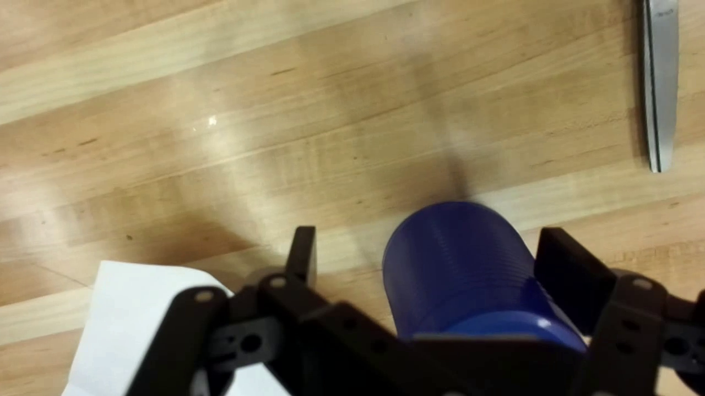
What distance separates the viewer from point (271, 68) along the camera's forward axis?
21.0 centimetres

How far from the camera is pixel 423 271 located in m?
0.173

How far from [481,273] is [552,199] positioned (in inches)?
3.60

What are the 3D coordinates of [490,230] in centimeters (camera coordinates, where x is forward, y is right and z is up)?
(19.1, 6.5, -1.5)

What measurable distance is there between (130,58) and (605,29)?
0.241m

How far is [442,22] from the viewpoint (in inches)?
7.90

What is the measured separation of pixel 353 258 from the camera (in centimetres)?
23.6

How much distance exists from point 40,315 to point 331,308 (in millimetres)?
260

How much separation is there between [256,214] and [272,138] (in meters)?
0.045

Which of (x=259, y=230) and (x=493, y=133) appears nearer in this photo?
(x=493, y=133)

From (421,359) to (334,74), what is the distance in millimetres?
165

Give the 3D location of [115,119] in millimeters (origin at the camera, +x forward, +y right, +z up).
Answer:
(223, -131, 44)

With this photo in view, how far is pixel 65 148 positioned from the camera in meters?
0.229

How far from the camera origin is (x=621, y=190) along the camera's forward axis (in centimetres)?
21.6

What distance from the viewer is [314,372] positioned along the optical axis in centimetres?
9.5

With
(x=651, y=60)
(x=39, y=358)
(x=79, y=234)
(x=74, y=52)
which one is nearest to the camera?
(x=651, y=60)

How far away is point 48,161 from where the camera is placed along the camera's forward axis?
232mm

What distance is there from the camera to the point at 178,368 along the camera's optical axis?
0.082 metres

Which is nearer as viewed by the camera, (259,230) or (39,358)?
(259,230)

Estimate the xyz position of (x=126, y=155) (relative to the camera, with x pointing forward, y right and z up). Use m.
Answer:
(0.228, -0.128, 0.024)

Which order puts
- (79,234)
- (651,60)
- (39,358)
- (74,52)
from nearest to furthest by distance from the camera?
1. (651,60)
2. (74,52)
3. (79,234)
4. (39,358)

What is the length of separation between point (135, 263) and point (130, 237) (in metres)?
0.017

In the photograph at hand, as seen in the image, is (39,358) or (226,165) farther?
(39,358)
